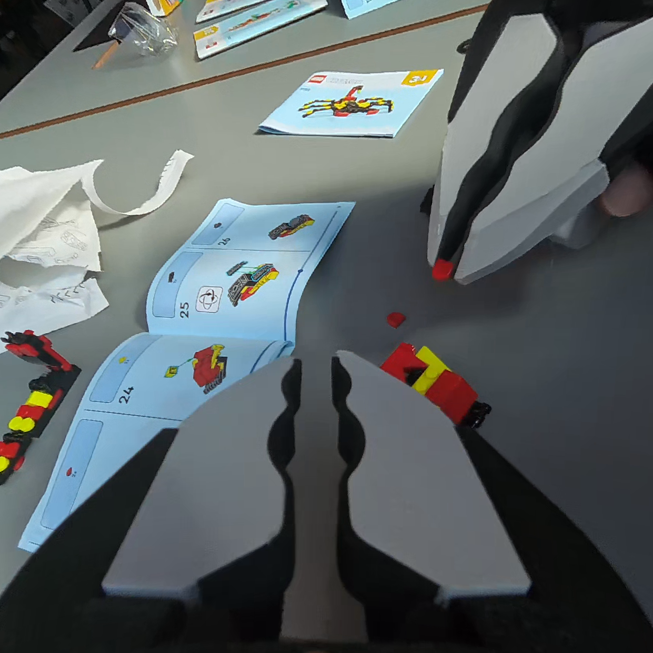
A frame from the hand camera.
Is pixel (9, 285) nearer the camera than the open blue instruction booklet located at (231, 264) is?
No.
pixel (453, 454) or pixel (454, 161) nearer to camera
pixel (453, 454)
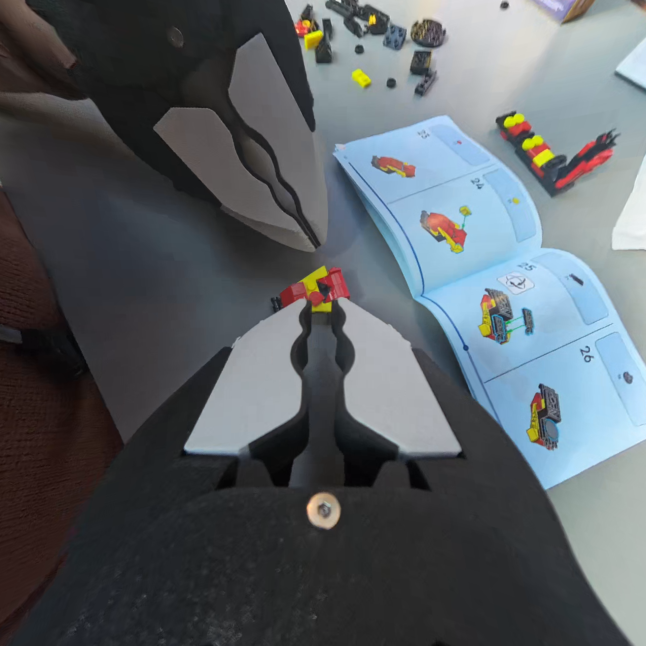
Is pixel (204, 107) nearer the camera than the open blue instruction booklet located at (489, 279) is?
Yes.
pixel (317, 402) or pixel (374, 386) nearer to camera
pixel (374, 386)
